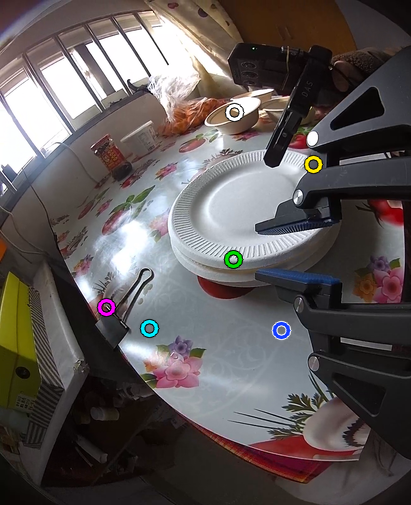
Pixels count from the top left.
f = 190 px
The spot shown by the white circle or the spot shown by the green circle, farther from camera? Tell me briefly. Farther: the spot shown by the white circle
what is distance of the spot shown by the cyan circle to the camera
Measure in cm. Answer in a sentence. It's about 16.7 centimetres away.
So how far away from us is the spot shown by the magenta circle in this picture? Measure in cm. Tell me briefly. 20.3 centimetres from the camera.
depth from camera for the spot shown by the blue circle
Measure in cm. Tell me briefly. 12.5 centimetres from the camera.
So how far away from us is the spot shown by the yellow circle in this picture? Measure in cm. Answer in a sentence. The spot shown by the yellow circle sits about 7.2 centimetres away.
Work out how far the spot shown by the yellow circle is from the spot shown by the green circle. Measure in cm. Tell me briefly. Around 8.5 centimetres.
